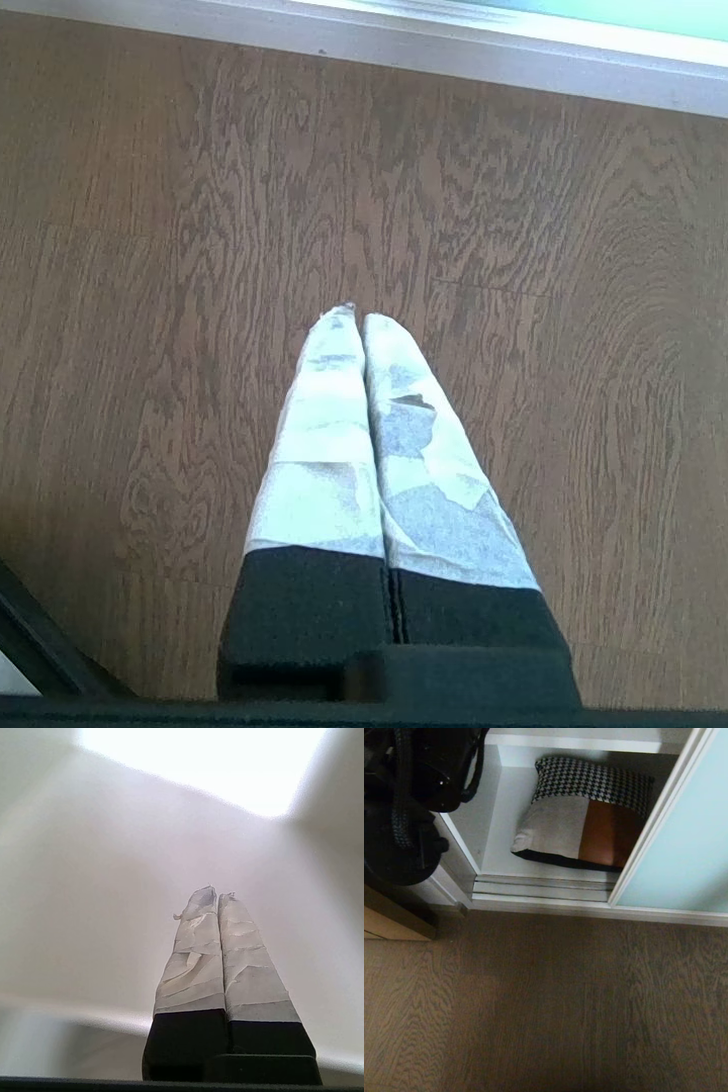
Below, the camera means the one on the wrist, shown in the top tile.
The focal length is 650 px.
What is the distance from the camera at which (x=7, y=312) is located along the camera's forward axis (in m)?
0.601

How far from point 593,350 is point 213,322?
1.220ft

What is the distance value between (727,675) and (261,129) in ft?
2.253

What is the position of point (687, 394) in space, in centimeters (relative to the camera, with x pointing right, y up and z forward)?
(31.5, -3.0, 67.2)

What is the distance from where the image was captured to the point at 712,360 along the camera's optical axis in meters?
0.678

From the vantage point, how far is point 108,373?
1.982 feet

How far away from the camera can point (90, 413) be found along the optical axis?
59.7 centimetres

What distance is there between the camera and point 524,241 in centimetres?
66.7

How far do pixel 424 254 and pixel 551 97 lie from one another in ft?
0.702

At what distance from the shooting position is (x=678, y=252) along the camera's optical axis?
26.99 inches

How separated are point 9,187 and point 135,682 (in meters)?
0.490

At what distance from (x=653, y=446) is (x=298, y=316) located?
0.367 metres

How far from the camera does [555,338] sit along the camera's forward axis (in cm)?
66.0

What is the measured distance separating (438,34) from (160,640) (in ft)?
2.058

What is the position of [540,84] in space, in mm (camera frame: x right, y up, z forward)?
(178, 286, 685)

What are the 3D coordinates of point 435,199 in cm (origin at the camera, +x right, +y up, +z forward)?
(6.9, 16.4, 66.1)

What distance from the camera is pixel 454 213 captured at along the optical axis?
0.662 metres

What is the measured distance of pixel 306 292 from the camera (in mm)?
636
